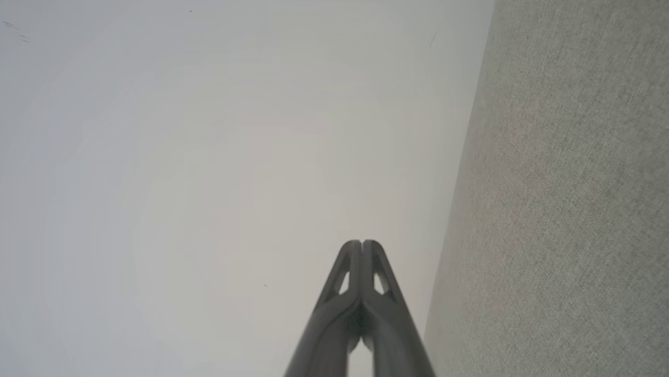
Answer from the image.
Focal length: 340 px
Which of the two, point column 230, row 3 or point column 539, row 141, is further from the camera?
point column 230, row 3
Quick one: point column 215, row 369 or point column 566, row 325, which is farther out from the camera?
point column 215, row 369
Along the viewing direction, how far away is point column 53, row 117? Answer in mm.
485
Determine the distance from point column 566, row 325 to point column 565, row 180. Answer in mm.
81
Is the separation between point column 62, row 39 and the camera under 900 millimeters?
yes
